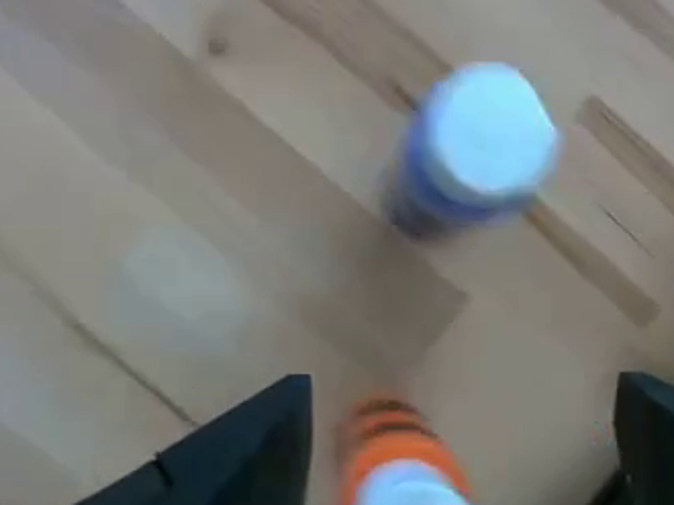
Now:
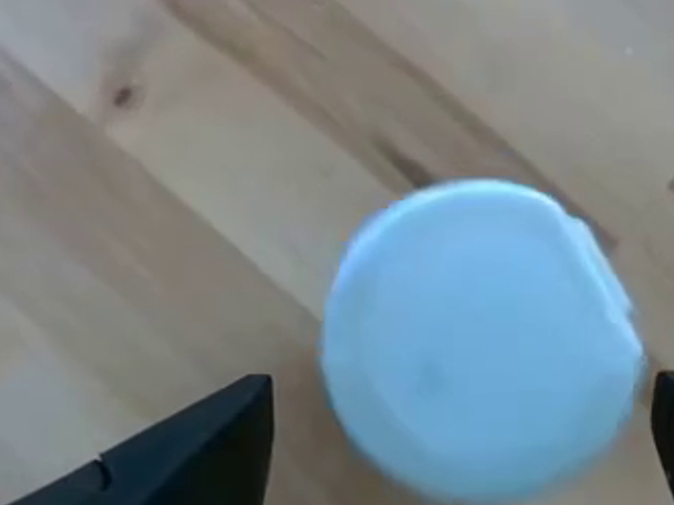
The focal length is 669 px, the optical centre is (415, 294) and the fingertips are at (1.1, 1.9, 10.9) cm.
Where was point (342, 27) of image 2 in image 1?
[367, 9]
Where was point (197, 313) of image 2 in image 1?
[273, 194]
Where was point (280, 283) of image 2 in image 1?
[326, 173]
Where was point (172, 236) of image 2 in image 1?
[254, 142]
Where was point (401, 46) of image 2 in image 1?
[404, 21]
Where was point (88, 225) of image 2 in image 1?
[197, 135]
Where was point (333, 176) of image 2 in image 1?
[360, 103]
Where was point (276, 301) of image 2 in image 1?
[323, 186]
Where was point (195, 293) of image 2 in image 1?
[271, 181]
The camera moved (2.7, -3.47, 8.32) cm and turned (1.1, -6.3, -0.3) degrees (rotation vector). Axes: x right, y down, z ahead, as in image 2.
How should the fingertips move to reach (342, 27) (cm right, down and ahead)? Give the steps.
Same point in image 1: (367, 9)
Lens distortion: small
Without the rotation = (367, 9) rotated by (-1.1, 6.3, 0.3) degrees = (442, 24)
Disparity in x = 442 - 342 = 100 px
Pixels from centre = 442 - 415 = 27 px
Depth = (focal length × move right - pixels from centre × move ahead) / disparity = (669 × 2.7 - 27 × 8.32) / 100 = (1806.3 - 224.64) / 100 = 1581.66 / 100 = 15.8 cm
Right of the camera = (x - centre x) × depth / focal length = (342 - 415) × 15.8 / 669 = -1.7 cm
Down from the camera = (y - centre y) × depth / focal length = (27 - 294) × 15.8 / 669 = -6.3 cm
From the fingertips = (right, down, depth) - fingertips = (-1.7, -6.3, 15.8) - (1.1, 1.9, 10.9) = (-2.8, -8.2, 4.9) cm
Between the fingers? no
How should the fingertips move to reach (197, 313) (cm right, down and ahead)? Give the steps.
Same point in image 1: (273, 194)
Lens distortion: small
Without the rotation = (273, 194) rotated by (-1.1, 6.3, 0.3) degrees = (349, 208)
Disparity in x = 349 - 197 = 152 px
Pixels from centre = 349 - 415 = -66 px
Depth = (focal length × move right - pixels from centre × move ahead) / disparity = (669 × 2.7 - (-66) × 8.32) / 152 = (1806.3 - (-549.12)) / 152 = 2355.42 / 152 = 15.5 cm
Right of the camera = (x - centre x) × depth / focal length = (197 - 415) × 15.5 / 669 = -5.1 cm
Down from the camera = (y - centre y) × depth / focal length = (313 - 294) × 15.5 / 669 = 0.4 cm
From the fingertips = (right, down, depth) - fingertips = (-5.1, 0.4, 15.5) - (1.1, 1.9, 10.9) = (-6.2, -1.5, 4.6) cm
Between the fingers? no
